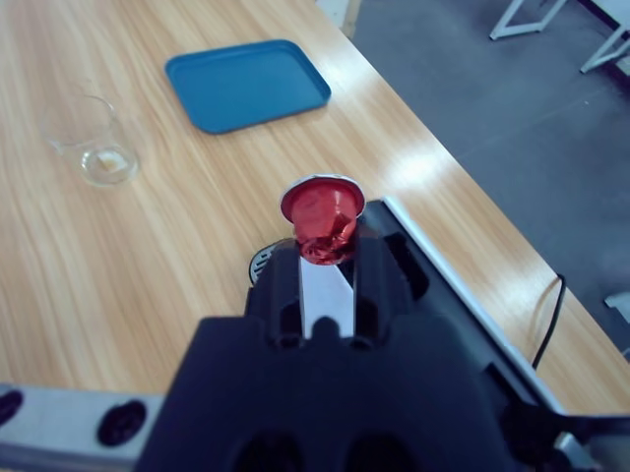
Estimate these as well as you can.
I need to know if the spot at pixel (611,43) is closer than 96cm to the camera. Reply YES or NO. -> NO
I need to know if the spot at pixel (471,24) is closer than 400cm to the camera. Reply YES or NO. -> YES
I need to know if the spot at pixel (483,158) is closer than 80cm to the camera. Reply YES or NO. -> NO
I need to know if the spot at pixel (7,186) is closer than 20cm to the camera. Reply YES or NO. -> NO
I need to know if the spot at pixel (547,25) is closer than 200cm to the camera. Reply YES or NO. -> NO
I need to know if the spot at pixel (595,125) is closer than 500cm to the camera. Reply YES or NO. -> YES
